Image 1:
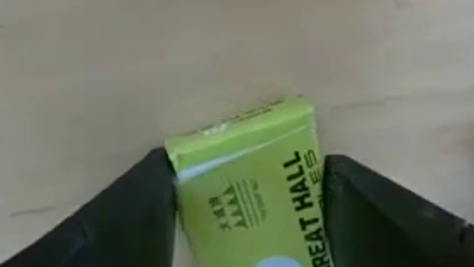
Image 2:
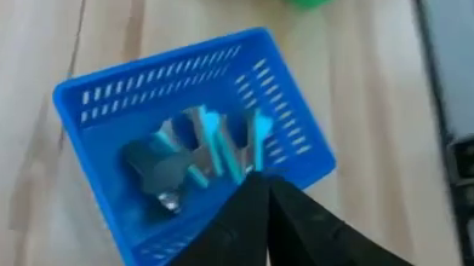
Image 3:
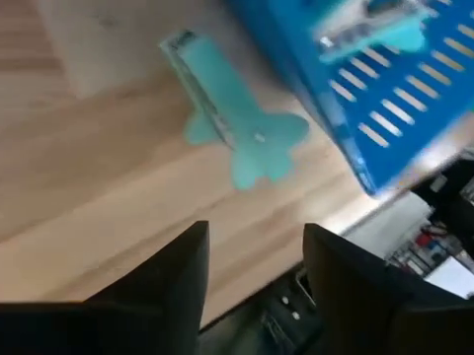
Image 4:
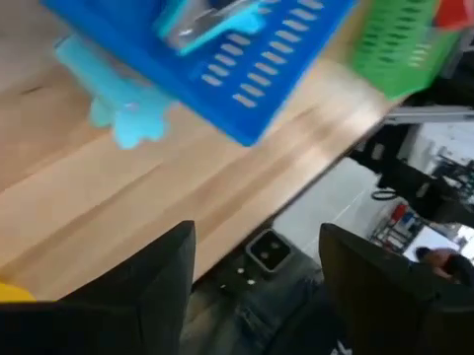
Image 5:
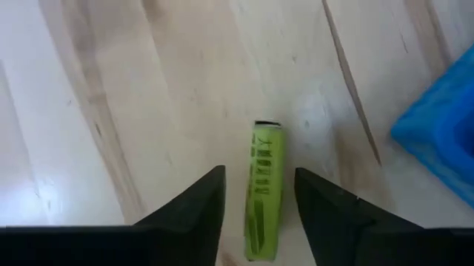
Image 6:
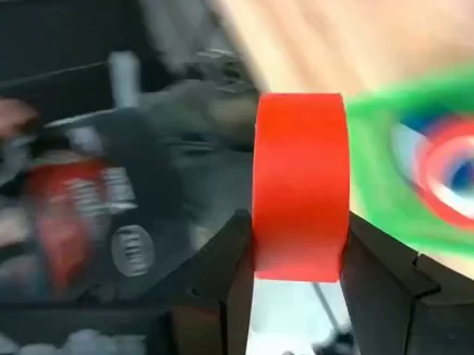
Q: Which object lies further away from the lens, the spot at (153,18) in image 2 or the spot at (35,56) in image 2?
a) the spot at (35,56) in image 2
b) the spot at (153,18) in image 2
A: b
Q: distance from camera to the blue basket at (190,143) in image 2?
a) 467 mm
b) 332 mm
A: b
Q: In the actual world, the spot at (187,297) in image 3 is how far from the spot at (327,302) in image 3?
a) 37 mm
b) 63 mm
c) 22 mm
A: a
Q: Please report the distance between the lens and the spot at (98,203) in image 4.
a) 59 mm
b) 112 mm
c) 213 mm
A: c
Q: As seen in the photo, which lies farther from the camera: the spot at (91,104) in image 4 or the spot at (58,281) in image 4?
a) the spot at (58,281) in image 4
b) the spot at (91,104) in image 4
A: a
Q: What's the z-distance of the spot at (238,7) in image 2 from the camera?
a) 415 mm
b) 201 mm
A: a
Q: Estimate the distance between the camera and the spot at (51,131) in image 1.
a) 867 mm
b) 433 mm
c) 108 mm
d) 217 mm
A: c
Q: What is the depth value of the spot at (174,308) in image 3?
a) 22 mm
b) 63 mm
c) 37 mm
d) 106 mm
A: b
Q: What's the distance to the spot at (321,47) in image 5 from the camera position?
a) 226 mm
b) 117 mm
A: b
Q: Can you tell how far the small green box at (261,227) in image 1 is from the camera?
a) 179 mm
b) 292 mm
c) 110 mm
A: c
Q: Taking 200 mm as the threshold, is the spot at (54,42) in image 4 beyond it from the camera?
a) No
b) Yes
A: a
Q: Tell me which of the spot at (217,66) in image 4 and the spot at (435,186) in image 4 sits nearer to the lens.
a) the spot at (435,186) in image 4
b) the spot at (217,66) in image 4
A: b
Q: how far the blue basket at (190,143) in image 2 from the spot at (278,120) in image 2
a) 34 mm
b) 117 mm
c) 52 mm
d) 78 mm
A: d
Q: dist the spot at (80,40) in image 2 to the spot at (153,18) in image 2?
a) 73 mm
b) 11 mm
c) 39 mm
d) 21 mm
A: a
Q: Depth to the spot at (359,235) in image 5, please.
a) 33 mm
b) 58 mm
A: b
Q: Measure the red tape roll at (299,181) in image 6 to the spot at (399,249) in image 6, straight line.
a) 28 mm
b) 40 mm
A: a
